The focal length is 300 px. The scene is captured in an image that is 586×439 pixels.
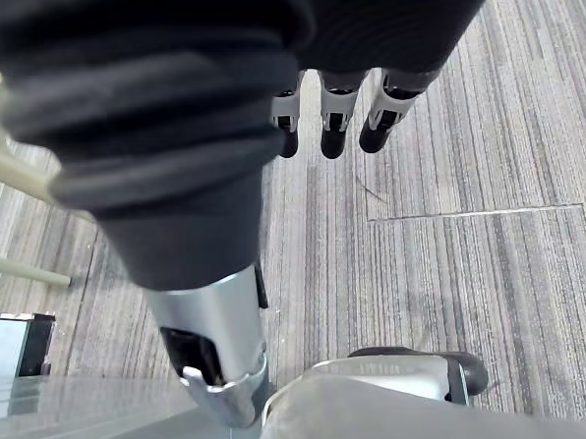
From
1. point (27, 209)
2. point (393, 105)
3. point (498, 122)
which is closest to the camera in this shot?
point (393, 105)

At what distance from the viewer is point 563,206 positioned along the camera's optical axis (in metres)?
0.48

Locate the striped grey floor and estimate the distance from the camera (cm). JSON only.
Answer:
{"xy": [473, 178], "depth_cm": 53.1}

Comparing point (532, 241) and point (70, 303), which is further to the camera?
point (70, 303)

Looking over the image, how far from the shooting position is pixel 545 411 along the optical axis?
0.40m

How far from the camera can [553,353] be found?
422mm

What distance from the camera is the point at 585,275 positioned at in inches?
17.49

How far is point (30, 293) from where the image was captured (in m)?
0.71

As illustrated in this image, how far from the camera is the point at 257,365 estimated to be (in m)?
0.07

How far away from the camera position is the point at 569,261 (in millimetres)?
456

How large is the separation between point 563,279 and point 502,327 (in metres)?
0.12

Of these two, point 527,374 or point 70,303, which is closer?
point 527,374

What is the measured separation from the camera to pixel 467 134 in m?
0.56

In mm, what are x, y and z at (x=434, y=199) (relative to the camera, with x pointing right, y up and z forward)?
(250, 35, 536)

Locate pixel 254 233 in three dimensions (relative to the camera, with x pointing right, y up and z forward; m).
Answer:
(-0.008, -0.003, 0.064)

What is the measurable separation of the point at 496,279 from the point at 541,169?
0.20 m

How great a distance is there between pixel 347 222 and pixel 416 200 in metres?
0.13
